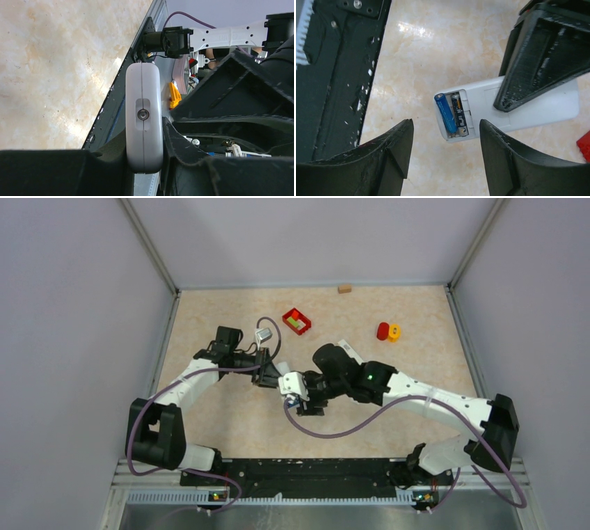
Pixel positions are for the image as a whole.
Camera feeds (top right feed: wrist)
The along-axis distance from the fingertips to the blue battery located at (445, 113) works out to two centimetres.
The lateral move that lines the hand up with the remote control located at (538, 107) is eight centimetres right.
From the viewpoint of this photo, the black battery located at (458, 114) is seventeen centimetres away.
